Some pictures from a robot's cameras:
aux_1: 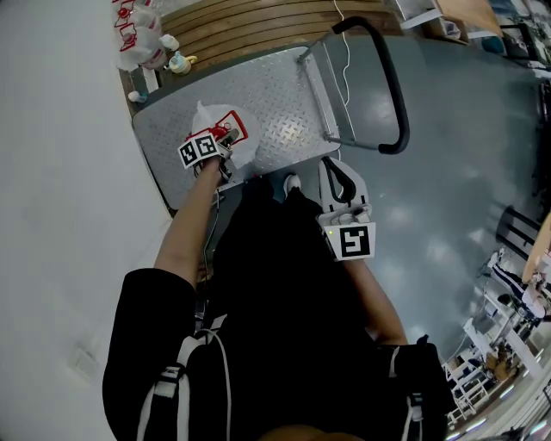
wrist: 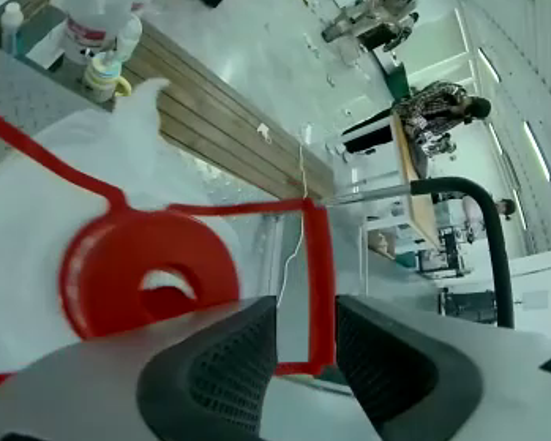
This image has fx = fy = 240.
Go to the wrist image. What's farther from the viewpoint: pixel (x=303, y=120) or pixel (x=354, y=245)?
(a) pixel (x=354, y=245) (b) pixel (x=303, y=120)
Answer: b
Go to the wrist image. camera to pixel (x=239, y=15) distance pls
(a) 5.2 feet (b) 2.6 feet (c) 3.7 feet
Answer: a
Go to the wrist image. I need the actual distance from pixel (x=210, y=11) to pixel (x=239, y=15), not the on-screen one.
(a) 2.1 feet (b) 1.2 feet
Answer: b
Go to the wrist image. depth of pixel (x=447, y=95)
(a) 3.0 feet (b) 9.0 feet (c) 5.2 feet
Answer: c
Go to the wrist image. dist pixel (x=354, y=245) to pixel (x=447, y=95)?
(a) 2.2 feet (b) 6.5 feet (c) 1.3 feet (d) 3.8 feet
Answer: b
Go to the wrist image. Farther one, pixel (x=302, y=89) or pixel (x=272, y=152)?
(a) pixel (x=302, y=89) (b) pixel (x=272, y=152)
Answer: a
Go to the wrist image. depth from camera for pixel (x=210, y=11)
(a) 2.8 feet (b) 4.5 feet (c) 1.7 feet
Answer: b
